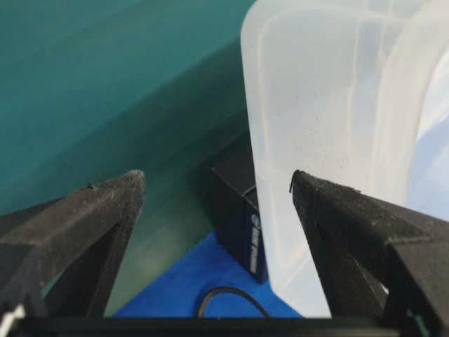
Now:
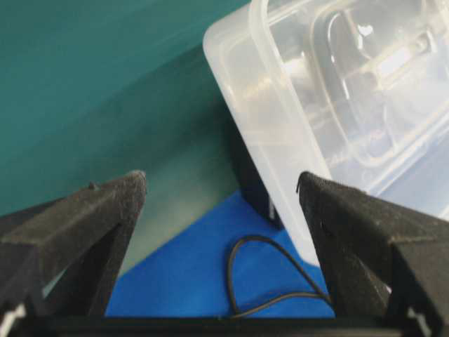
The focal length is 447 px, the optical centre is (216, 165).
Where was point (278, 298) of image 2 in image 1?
out of view
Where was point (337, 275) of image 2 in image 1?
on the gripper
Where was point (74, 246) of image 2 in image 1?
on the gripper
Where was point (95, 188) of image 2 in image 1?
on the gripper
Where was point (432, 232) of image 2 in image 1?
on the gripper
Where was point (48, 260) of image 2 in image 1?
on the gripper
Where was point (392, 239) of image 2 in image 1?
on the gripper
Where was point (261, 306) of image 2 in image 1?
out of view
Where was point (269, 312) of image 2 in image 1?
out of view
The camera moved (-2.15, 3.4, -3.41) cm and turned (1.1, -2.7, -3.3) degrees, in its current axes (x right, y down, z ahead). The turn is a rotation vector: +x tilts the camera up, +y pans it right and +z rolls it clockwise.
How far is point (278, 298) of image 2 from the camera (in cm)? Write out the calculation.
Same point in image 1: out of view, so can't triangulate
Estimated depth ≈ 32.9 cm
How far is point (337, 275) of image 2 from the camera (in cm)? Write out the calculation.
Same point in image 1: it moves with the camera, so can't triangulate
Estimated depth ≈ 13.0 cm
